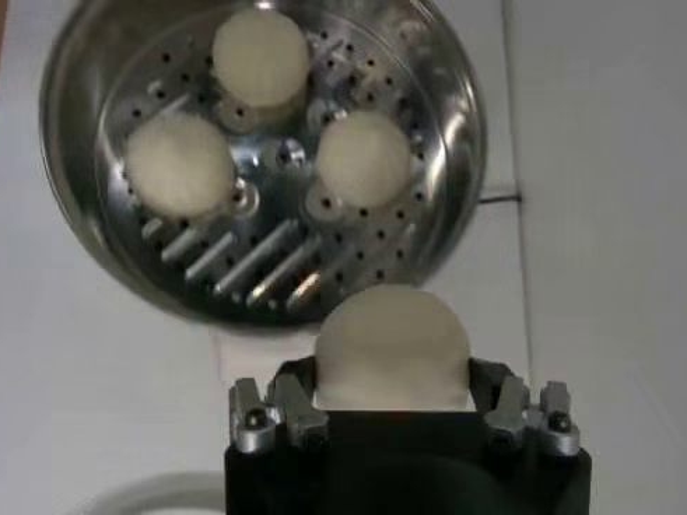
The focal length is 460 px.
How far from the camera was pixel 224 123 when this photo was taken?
38.2cm

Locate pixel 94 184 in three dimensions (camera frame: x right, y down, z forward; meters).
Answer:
(-0.181, -0.053, 0.343)

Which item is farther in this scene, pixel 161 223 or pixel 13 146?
pixel 13 146

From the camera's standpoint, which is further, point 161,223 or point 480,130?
point 161,223

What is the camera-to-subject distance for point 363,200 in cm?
36.2

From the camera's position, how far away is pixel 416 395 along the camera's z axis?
209 mm

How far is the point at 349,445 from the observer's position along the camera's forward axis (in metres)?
0.145

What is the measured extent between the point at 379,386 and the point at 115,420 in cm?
36.5

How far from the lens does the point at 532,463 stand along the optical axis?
0.450ft

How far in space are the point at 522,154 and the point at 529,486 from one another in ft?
1.696

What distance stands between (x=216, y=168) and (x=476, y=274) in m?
0.335

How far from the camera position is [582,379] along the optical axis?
1.442 ft

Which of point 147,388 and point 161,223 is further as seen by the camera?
point 147,388

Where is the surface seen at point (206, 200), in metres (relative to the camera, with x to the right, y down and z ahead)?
(-0.100, -0.041, 0.341)

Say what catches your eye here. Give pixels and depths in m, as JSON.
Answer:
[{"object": "steamer", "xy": [100, 251], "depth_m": 0.284}, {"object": "held bun", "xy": [391, 350], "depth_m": 0.216}]

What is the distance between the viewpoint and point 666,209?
0.351 metres

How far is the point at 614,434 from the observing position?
1.288 ft

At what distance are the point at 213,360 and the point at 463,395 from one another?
0.334 meters
